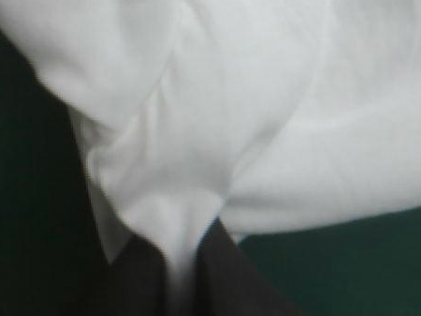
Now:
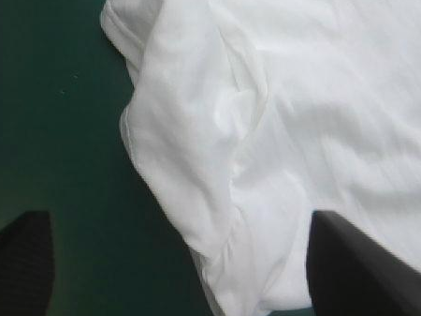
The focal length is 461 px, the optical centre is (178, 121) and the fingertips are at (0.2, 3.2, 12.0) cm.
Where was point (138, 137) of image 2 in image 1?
out of view
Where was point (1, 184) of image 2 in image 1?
out of view
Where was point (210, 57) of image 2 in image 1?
out of view
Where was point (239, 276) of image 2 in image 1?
[183, 163]
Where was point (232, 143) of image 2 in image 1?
out of view
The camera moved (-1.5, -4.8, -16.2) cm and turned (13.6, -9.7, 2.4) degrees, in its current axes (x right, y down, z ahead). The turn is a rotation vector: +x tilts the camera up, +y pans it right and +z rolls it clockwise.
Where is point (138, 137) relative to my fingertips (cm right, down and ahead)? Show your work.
In image 1: out of view, so can't triangulate
Depth by eye ~ 26.6 cm
Right of the camera = (x - centre x) * depth / focal length = (138 - 178) * 26.6 / 461 = -2.3 cm
Down from the camera = (y - centre y) * depth / focal length = (137 - 121) * 26.6 / 461 = 0.9 cm
Offset = (right, down, depth) - fingertips = (-2.3, 0.9, 26.6) - (0.2, 3.2, 12.0) = (-2.5, -2.3, 14.6) cm
If I closed now, would that point be between the fingertips? no
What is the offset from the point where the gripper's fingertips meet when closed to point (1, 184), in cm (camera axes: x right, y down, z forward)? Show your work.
In image 1: out of view, so can't triangulate
Depth by eye ~ 30.7 cm
Right of the camera = (x - centre x) * depth / focal length = (1 - 178) * 30.7 / 461 = -11.8 cm
Down from the camera = (y - centre y) * depth / focal length = (184 - 121) * 30.7 / 461 = 4.2 cm
Offset = (right, down, depth) - fingertips = (-11.8, 4.2, 30.7) - (0.2, 3.2, 12.0) = (-12.0, 1.0, 18.7) cm
If I closed now, would that point be between the fingertips? no
